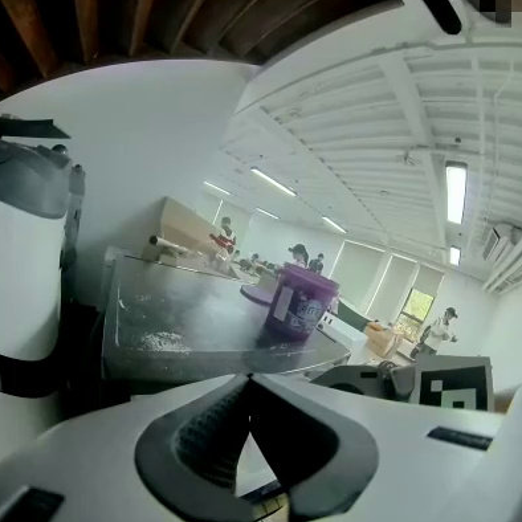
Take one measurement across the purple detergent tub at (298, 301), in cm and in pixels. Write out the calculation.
Physical span ≈ 12.9 cm
Edge pixels: (275, 294), (322, 315)
Span in pixels = √((322 − 275)² + (315 − 294)²) = 51 px
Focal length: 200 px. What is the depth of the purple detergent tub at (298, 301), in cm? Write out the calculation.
Depth = focal length × physical span ÷ span in pixels = 200 × 12.9 ÷ 51 = 50.6 cm
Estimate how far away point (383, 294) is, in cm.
471.4
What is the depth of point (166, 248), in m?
0.895
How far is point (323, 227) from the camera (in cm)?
517.4
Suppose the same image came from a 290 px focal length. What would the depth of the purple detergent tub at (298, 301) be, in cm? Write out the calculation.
Depth = focal length × physical span ÷ span in pixels = 290 × 12.9 ÷ 51 = 73.4 cm
